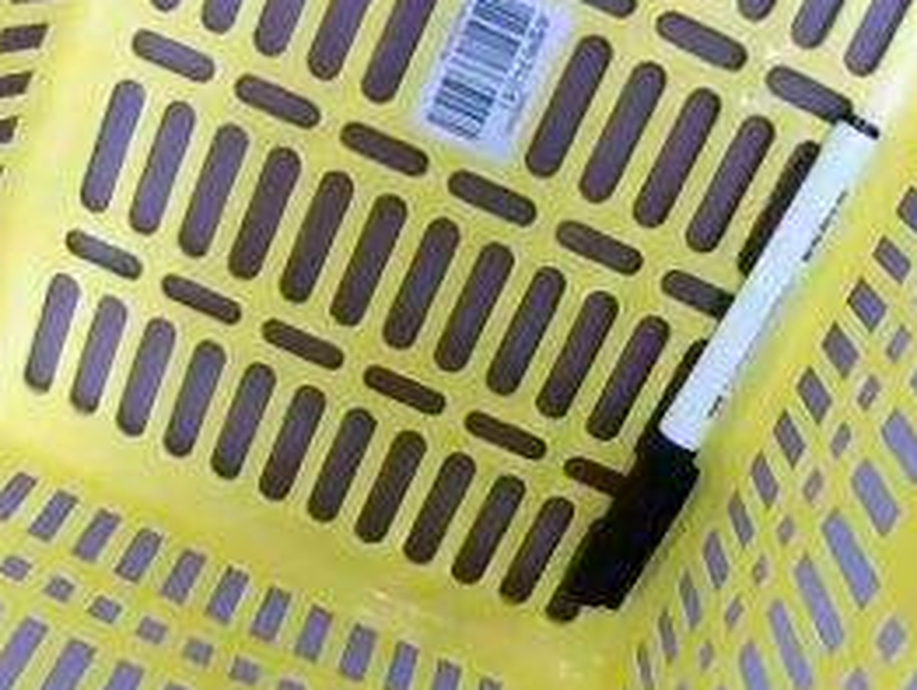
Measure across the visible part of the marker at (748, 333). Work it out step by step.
True size ≈ 14.0 cm
Edge pixels: (587, 604), (872, 126)
Apparent size = √((872 - 587)² + (604 - 126)²) = 557 px
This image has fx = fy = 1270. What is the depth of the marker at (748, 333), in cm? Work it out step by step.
Depth = focal length × true size / apparent size = 1270 × 14.0 / 557 = 31.9 cm
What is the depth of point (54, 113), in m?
0.288
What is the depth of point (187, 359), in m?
0.314
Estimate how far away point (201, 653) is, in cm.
29.4
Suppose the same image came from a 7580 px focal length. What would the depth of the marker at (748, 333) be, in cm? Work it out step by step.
Depth = focal length × true size / apparent size = 7580 × 14.0 / 557 = 190.5 cm
